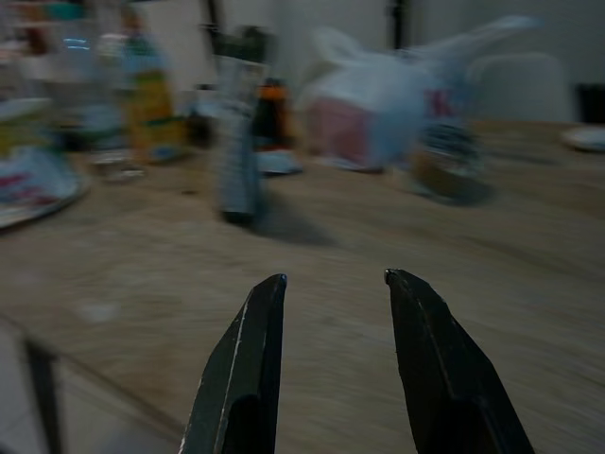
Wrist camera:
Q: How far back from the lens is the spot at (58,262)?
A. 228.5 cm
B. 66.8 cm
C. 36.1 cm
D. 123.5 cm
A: C.
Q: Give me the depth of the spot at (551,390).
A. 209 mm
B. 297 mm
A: A.
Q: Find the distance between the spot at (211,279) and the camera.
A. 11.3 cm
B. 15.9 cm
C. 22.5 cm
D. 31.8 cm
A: D.
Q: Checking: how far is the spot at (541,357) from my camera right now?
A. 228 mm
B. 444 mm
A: A.
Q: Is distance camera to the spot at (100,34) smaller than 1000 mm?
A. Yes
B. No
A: A.
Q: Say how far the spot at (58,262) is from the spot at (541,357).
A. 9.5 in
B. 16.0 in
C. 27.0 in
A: B.
